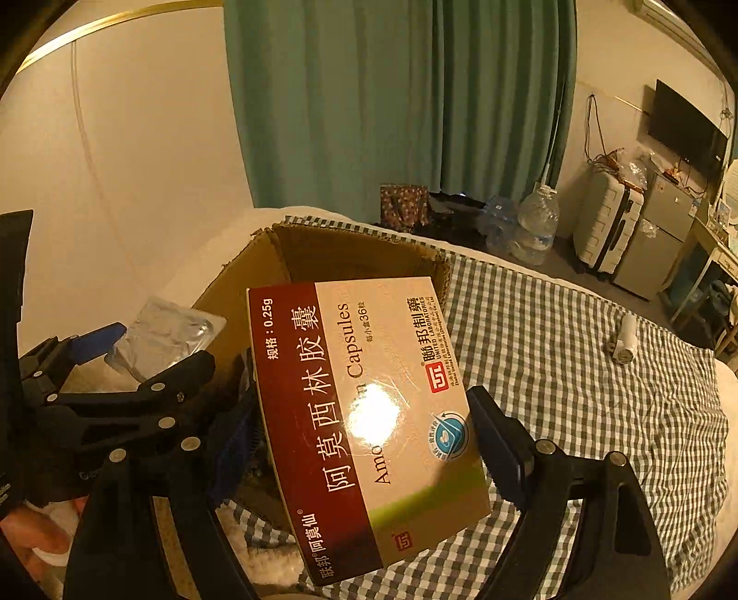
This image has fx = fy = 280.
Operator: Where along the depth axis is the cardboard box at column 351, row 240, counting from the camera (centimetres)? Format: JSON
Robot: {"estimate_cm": 30.7}
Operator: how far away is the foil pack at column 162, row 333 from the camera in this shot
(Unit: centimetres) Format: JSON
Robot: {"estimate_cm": 14.5}
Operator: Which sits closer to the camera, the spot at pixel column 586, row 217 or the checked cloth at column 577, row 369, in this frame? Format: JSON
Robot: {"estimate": "checked cloth at column 577, row 369"}
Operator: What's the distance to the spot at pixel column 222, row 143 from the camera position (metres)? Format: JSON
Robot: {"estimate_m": 0.467}
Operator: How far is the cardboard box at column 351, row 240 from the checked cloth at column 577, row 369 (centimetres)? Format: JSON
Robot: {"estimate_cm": 36.3}
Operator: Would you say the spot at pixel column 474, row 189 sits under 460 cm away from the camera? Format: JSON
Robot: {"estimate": true}
